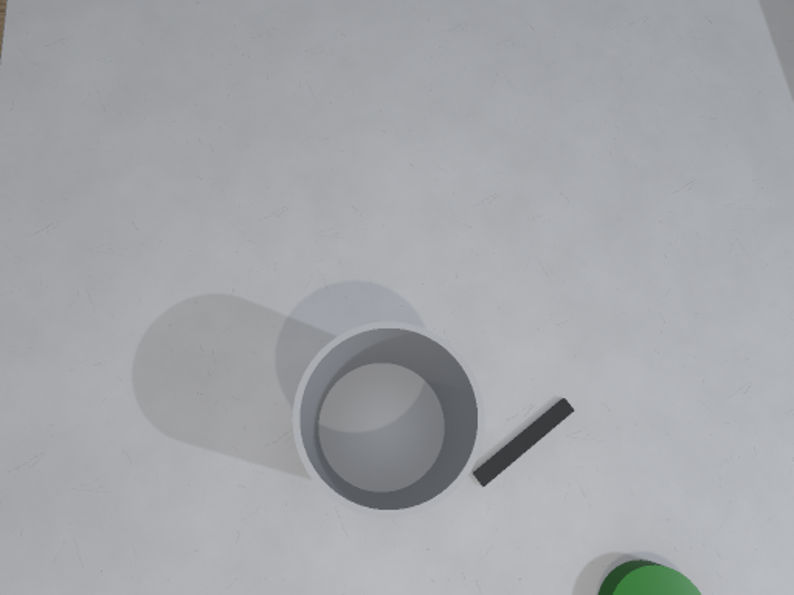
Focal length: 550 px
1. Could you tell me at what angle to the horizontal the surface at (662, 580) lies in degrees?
approximately 0 degrees
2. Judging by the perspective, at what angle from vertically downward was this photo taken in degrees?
approximately 16 degrees
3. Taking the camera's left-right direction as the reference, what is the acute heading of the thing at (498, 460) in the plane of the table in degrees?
approximately 37 degrees
